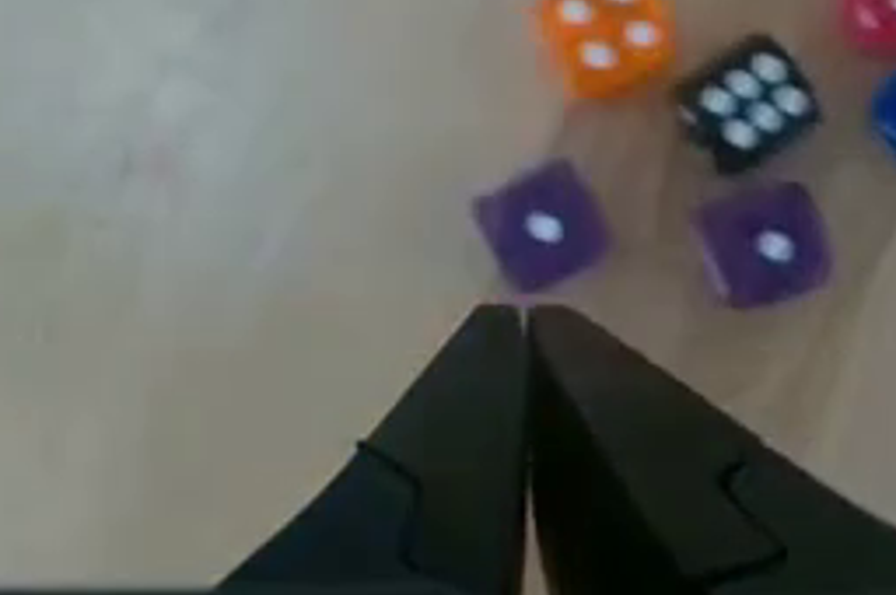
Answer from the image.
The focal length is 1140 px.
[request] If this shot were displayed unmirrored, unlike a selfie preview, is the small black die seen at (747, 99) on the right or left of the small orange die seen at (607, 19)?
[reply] Right
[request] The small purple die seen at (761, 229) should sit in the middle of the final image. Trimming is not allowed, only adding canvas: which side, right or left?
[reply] Right
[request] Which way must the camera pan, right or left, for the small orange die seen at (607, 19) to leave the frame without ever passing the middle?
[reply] Left
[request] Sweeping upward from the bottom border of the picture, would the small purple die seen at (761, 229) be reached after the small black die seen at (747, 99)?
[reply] No
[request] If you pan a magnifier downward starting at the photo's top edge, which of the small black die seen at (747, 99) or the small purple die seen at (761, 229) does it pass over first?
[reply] The small black die
